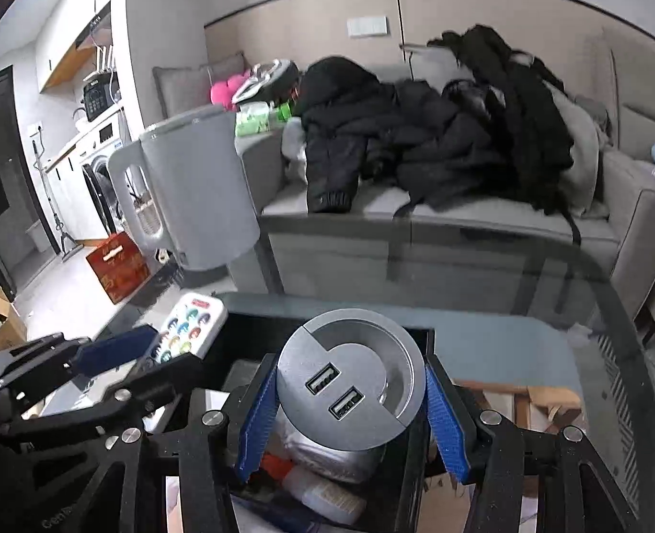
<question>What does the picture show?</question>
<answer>A robot gripper holds a round USB socket unit over a cluttered glass table, with a sofa piled with dark clothes behind it.</answer>
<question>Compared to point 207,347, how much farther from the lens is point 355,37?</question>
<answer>Compared with point 207,347, point 355,37 is farther from the lens by 33.8 inches.</answer>
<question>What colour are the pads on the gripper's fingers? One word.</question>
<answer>Blue</answer>
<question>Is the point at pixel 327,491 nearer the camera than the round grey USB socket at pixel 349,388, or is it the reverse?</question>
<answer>Between the point at pixel 327,491 and the round grey USB socket at pixel 349,388, the one closer to the camera is the round grey USB socket.</answer>
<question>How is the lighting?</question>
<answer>Bright and fairly even.</answer>
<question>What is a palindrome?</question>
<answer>It is a word or phrase that reads the same forwards and backwards.</answer>
